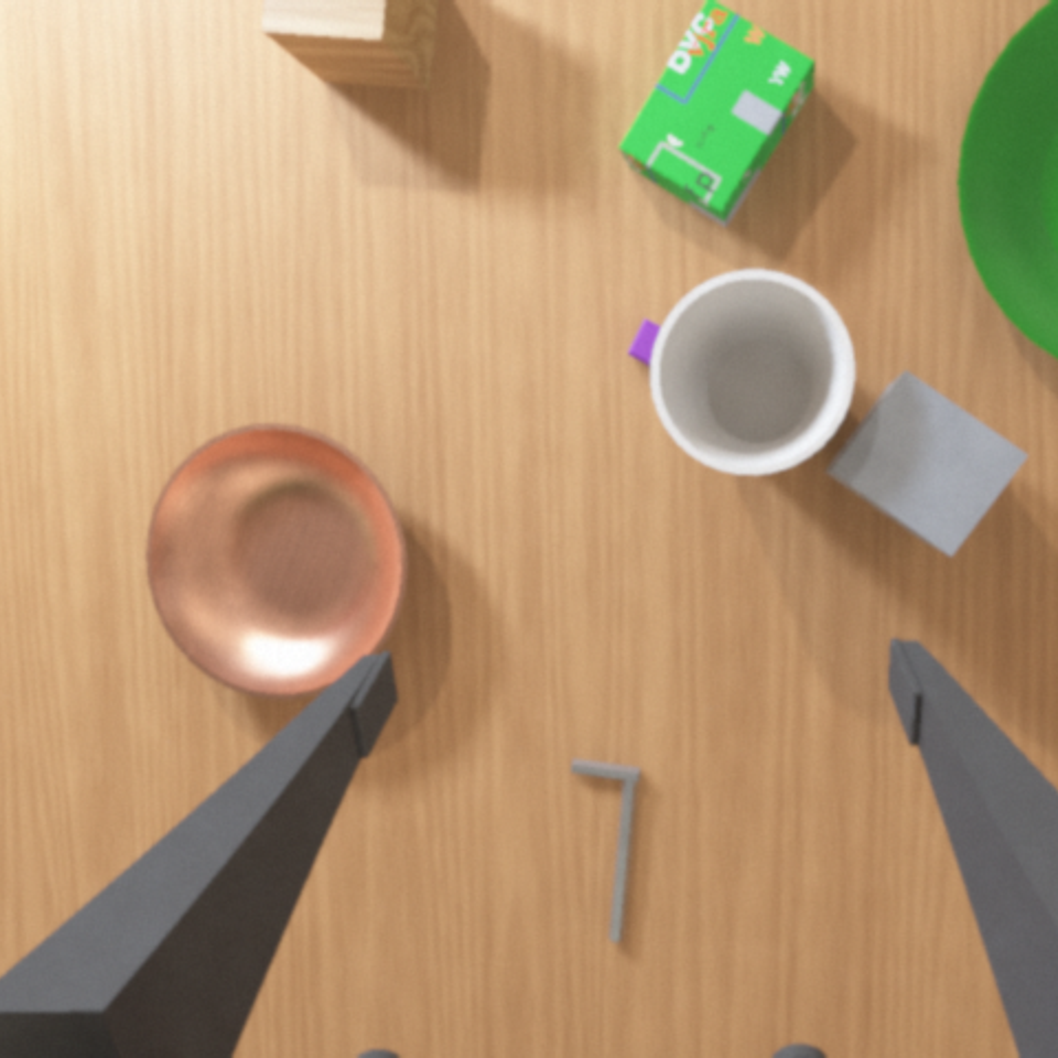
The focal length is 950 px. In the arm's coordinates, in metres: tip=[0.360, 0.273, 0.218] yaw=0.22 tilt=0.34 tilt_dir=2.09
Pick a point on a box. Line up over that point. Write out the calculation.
Box: at (719, 111)
Going straight down, the gripper lands at: (739, 541)
Offset right in the picture ≈ -0.003 m
Offset up in the picture ≈ 0.190 m
Picture right, in the arm's axes = (cos(yaw), sin(yaw)) = (cos(0.22), sin(0.22)) = (0.976, 0.218)
Picture up, in the arm's axes = (-sin(yaw), cos(yaw)) = (-0.218, 0.976)
Move = offset right × picture right + offset up × picture up = -0.003 × (0.976, 0.218) + 0.190 × (-0.218, 0.976) = (-0.044, 0.185) m
Target = tip + move = (0.360, 0.273) + (-0.044, 0.185) = (0.316, 0.458) m
Distance to move = √((-0.044)² + 0.185²) = 0.190 m
Lined up to begin with (within 0.02 m)? 0.190 ≥ 0.02, so no
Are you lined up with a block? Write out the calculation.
Block: at (926, 463)
Going straight down, the gripper lands at: (739, 541)
Offset right in the picture ≈ 0.077 m
Offset up in the picture ≈ 0.034 m
Picture right, in the arm's axes = (cos(yaw), sin(yaw)) = (cos(0.22), sin(0.22)) = (0.976, 0.218)
Picture up, in the arm's axes = (-sin(yaw), cos(yaw)) = (-0.218, 0.976)
Move = offset right × picture right + offset up × picture up = 0.077 × (0.976, 0.218) + 0.034 × (-0.218, 0.976) = (0.068, 0.050) m
Target = tip + move = (0.360, 0.273) + (0.068, 0.050) = (0.428, 0.323) m
Distance to move = √(0.068² + 0.050²) = 0.084 m
Lined up (within 0.02 m)? 0.084 ≥ 0.02, so no
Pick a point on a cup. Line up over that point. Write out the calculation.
Cup: at (752, 371)
Going straight down, the gripper lands at: (739, 541)
Offset right in the picture ≈ 0.009 m
Offset up in the picture ≈ 0.080 m
Picture right, in the arm's axes = (cos(yaw), sin(yaw)) = (cos(0.22), sin(0.22)) = (0.976, 0.218)
Picture up, in the arm's axes = (-sin(yaw), cos(yaw)) = (-0.218, 0.976)
Move = offset right × picture right + offset up × picture up = 0.009 × (0.976, 0.218) + 0.080 × (-0.218, 0.976) = (-0.009, 0.080) m
Target = tip + move = (0.360, 0.273) + (-0.009, 0.080) = (0.351, 0.353) m
Distance to move = √((-0.009)² + 0.080²) = 0.081 m
Lined up to begin with (within 0.02 m)? 0.081 ≥ 0.02, so no
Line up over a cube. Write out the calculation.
Cube: at (644, 342)
Going straight down, the gripper lands at: (739, 541)
Offset right in the picture ≈ -0.040 m
Offset up in the picture ≈ 0.093 m
Picture right, in the arm's axes = (cos(yaw), sin(yaw)) = (cos(0.22), sin(0.22)) = (0.976, 0.218)
Picture up, in the arm's axes = (-sin(yaw), cos(yaw)) = (-0.218, 0.976)
Move = offset right × picture right + offset up × picture up = -0.040 × (0.976, 0.218) + 0.093 × (-0.218, 0.976) = (-0.059, 0.082) m
Target = tip + move = (0.360, 0.273) + (-0.059, 0.082) = (0.301, 0.355) m
Distance to move = √((-0.059)² + 0.082²) = 0.101 m
Lined up to begin with (within 0.02 m)? 0.101 ≥ 0.02, so no
